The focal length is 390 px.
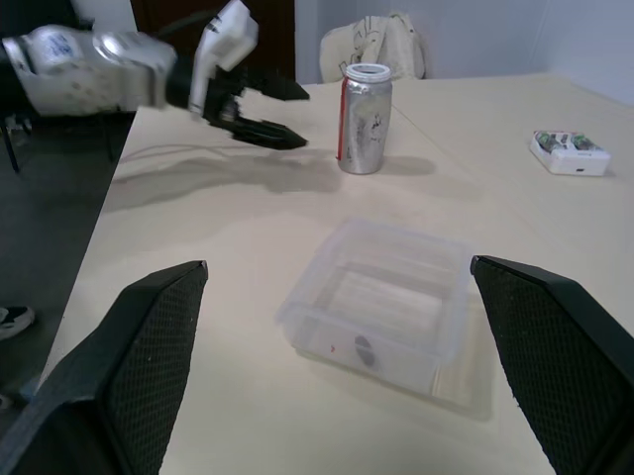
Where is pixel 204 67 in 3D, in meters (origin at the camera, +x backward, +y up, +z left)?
(-0.329, 0.142, 0.090)

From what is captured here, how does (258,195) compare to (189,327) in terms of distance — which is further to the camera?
(258,195)

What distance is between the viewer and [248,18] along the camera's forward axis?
0.321 m

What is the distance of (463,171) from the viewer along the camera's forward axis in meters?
0.446

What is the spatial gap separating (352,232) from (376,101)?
0.144 m

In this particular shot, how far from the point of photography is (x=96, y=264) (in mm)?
305

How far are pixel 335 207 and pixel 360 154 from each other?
7.9 centimetres

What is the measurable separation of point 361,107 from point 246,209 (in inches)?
6.06

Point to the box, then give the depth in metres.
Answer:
(382, 298), 0.280 metres

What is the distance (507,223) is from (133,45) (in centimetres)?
36.8

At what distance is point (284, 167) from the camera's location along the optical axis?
43.6 cm

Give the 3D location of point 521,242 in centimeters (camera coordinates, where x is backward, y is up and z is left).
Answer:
(-33.7, -0.6, -18.2)

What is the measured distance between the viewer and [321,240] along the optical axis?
13.05 inches

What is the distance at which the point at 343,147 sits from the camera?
0.423 meters

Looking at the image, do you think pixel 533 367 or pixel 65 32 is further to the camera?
pixel 65 32

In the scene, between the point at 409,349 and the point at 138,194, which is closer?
the point at 409,349

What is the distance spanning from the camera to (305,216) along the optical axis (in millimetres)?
362

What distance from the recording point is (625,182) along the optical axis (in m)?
0.435
